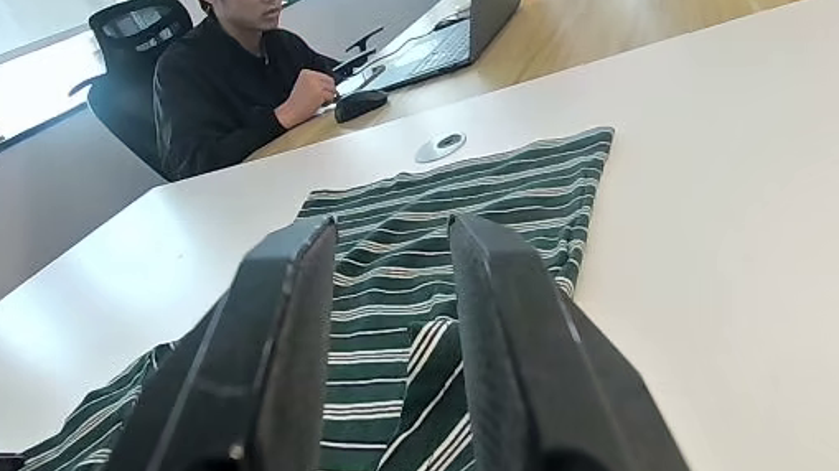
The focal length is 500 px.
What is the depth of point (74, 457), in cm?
33.5
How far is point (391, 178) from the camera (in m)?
0.482
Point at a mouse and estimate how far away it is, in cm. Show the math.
Position in the image: (351, 106)
Edge pixels: (335, 113), (386, 93)
Size in pixels = sqrt((386 - 335)^2 + (113 - 93)^2) = 55 px
Actual size ≈ 9.3 cm
Distance from the camera = focal length * actual size / size in pixels = 500 * 9.3 / 55 = 84.5 cm
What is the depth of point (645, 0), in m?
0.613
